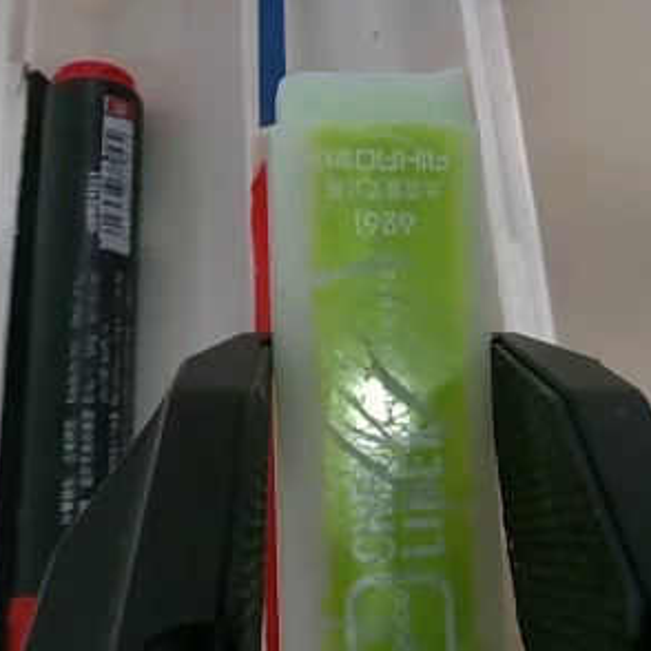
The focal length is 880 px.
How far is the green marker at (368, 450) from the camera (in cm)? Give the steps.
Real size ≈ 2.3 cm
Edge pixels: (280, 453), (491, 448)
Apparent size = √((491 - 280)² + (453 - 448)²) = 211 px
Depth = focal length · real size / apparent size = 880 · 2.3 / 211 = 9.6 cm
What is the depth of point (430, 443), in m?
0.093
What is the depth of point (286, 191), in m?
0.101
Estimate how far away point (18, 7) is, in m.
0.201
